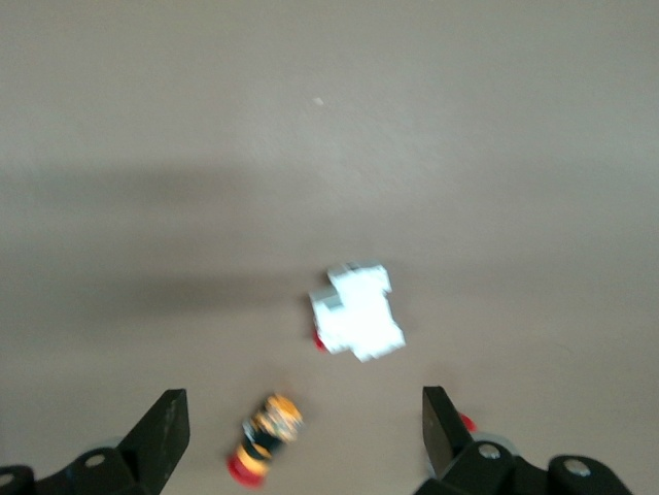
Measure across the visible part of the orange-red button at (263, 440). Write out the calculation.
Physical size ≈ 4.1 cm
Opposite edges: (242, 424), (277, 451)
Apparent size = √((277 − 242)² + (451 − 424)²) = 44 px
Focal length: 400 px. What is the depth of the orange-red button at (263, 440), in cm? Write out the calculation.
Distance = focal length × physical size / apparent size = 400 × 4.1 / 44 = 37.3 cm
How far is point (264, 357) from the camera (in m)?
0.37
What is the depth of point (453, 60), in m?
0.34
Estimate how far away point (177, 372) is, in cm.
36.0
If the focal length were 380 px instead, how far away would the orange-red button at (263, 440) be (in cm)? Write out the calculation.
Distance = focal length × physical size / apparent size = 380 × 4.1 / 44 = 35.4 cm
